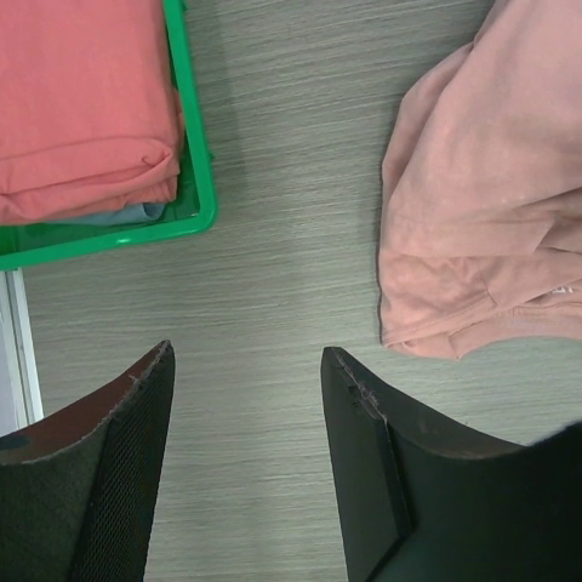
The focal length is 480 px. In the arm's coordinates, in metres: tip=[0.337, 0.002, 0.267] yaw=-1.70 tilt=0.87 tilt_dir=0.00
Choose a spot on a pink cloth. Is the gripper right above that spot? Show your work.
Pink cloth: at (38, 106)
Where the gripper would land: (298, 309)
Error right in the image ≈ -0.207 m
Error up in the image ≈ 0.164 m
Image right, in the arm's axes = (cos(yaw), sin(yaw)) = (cos(-1.70), sin(-1.70)) = (-0.129, -0.992)
Image up, in the arm's axes = (-sin(yaw), cos(yaw)) = (0.992, -0.129)
Move = error right · image right + error up · image up = -0.207 · (-0.129, -0.992) + 0.164 · (0.992, -0.129) = (0.189, 0.184) m
Goal = tip + move = (0.337, 0.002) + (0.189, 0.184) = (0.526, 0.186) m
Distance to move = √(0.189² + 0.184²) = 0.264 m
Lined up (within 0.02 m)? 0.264 ≥ 0.02, so no
